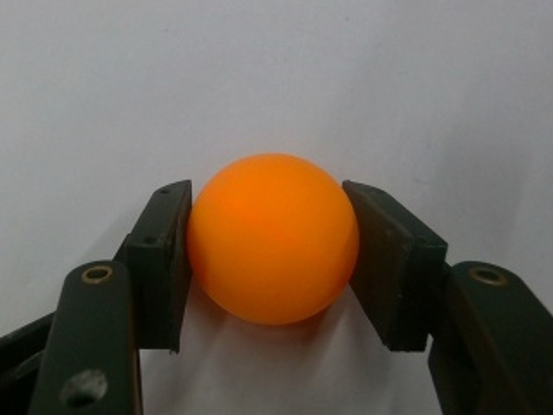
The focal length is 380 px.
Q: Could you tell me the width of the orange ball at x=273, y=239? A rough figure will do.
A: 3 cm
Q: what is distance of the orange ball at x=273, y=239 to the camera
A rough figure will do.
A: 6 cm
